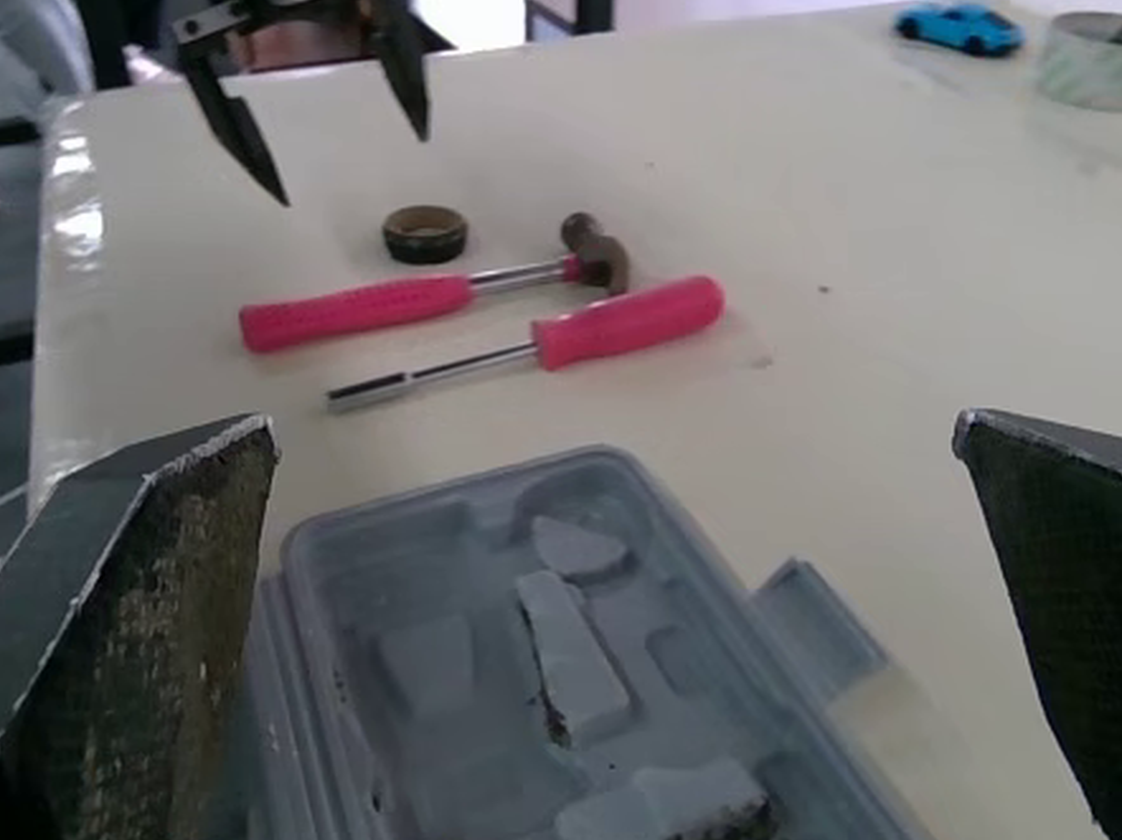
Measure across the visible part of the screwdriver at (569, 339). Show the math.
Real size ≈ 16.7 cm
Edge pixels: (328, 406), (722, 297)
Size in the image = √((722 − 328)² + (406 − 297)²) = 409 px
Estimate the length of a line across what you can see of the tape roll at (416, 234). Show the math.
Real size ≈ 3.9 cm
Edge pixels: (384, 234), (465, 234)
Size in the image = 465 − 384 = 81 px
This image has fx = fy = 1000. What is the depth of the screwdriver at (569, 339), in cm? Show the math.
Depth = focal length × real size ÷ size in the image = 1000 × 16.7 ÷ 409 = 40.8 cm
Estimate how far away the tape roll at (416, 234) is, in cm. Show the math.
Depth = focal length × real size ÷ size in the image = 1000 × 3.9 ÷ 81 = 48.1 cm
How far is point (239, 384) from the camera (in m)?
0.406
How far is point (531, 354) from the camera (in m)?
0.412
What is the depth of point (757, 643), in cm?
26.9
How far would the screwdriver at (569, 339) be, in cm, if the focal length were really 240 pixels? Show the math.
Depth = focal length × real size ÷ size in the image = 240 × 16.7 ÷ 409 = 9.8 cm
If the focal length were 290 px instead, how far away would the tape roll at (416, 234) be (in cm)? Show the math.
Depth = focal length × real size ÷ size in the image = 290 × 3.9 ÷ 81 = 14.0 cm
